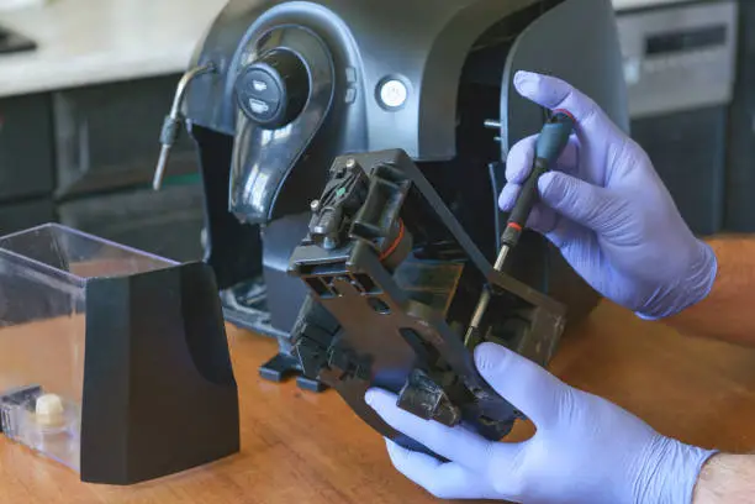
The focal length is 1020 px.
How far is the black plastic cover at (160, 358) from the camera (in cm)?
85.8
